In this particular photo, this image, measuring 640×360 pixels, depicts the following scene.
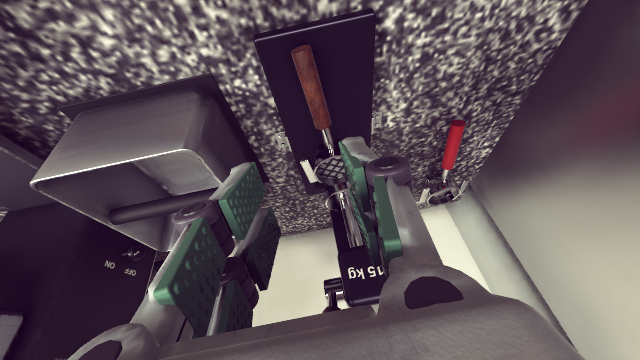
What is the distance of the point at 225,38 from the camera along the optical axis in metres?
0.255

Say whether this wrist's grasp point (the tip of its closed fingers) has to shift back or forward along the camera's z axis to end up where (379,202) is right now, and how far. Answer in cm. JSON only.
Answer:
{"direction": "back", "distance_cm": 6.3}

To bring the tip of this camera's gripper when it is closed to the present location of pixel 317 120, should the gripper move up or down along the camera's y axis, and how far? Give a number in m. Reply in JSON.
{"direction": "up", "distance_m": 0.086}

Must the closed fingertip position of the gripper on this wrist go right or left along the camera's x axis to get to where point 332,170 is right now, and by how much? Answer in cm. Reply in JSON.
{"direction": "right", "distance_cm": 2.6}

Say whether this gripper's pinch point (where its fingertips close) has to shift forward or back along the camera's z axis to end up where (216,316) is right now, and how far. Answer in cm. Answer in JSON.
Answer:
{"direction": "back", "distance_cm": 4.6}

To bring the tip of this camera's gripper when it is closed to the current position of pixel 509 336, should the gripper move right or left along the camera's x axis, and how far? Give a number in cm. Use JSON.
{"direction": "right", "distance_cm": 2.8}

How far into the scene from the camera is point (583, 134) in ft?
1.151

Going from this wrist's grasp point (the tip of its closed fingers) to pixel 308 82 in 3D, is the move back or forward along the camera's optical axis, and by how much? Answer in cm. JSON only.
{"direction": "forward", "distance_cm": 13.5}

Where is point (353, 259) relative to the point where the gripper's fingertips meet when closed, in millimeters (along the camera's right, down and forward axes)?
(42, 70, 124)

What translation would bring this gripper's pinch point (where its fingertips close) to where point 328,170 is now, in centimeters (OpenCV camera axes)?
(2.0, -2.7, 23.5)

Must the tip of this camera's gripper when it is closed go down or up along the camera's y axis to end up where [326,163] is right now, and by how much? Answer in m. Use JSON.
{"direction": "up", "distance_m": 0.037}

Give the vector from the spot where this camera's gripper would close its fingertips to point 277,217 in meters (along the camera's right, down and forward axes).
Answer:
(-0.095, 0.076, 0.446)

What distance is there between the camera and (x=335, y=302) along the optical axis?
0.251 meters

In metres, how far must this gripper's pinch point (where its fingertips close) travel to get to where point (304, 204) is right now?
0.420

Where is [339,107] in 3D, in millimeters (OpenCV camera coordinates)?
(27, -99, 329)

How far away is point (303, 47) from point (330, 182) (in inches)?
7.56

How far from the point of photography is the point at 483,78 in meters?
0.344

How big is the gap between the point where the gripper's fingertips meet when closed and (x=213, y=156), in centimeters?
17.8
